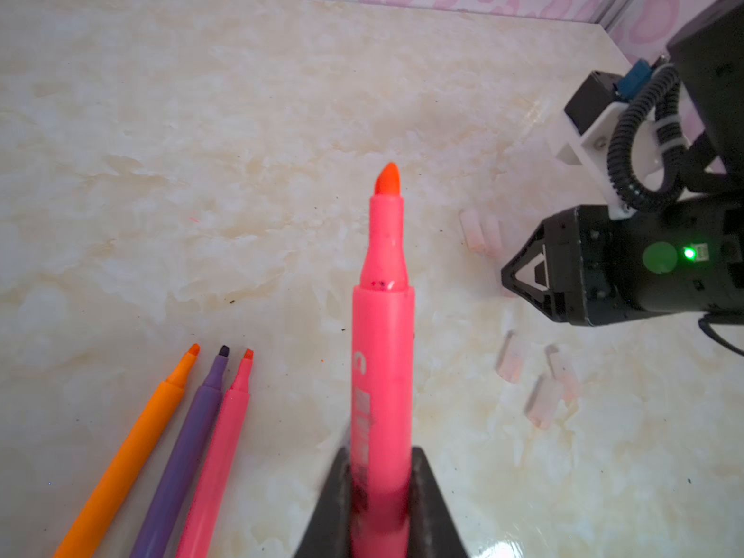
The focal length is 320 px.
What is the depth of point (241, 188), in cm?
27.0
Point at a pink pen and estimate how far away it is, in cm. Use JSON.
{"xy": [382, 295], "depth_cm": 6.9}
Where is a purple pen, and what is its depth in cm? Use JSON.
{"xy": [151, 542], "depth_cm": 16.3}
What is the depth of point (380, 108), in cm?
34.8
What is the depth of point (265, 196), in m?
0.273
